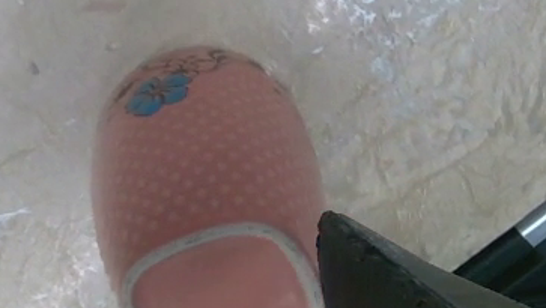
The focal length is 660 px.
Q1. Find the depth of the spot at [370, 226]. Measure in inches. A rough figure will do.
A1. The spot at [370, 226] sits about 11 inches away.

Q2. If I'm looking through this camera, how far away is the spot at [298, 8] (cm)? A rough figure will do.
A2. It's 24 centimeters away.

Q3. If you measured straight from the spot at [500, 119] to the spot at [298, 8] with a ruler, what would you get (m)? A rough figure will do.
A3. roughly 0.09 meters

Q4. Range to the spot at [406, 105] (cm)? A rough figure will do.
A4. It's 27 centimeters away.

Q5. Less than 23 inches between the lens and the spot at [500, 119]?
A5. yes

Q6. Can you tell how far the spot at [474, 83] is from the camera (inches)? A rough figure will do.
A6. Its depth is about 11 inches.

